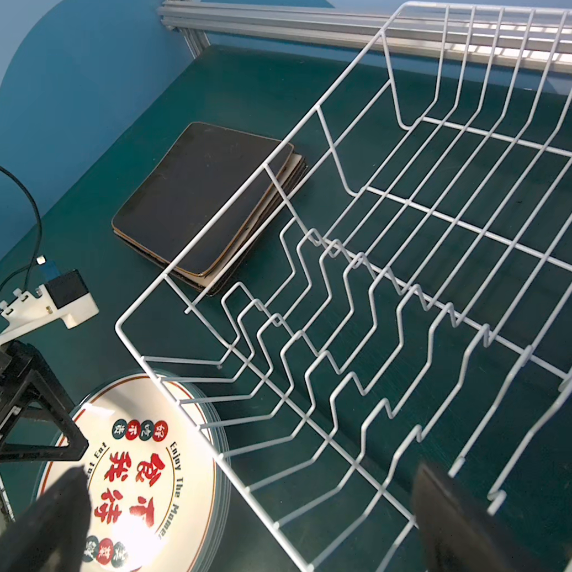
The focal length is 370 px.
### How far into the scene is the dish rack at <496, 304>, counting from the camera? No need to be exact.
316 mm

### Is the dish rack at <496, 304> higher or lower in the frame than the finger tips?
higher

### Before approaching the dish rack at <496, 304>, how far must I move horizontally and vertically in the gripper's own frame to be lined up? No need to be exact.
right by 215 mm, down by 72 mm

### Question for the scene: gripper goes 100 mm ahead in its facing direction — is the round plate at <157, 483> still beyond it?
yes

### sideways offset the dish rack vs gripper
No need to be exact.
right by 215 mm

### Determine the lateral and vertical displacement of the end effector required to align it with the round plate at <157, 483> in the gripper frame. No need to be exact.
left by 83 mm, down by 237 mm

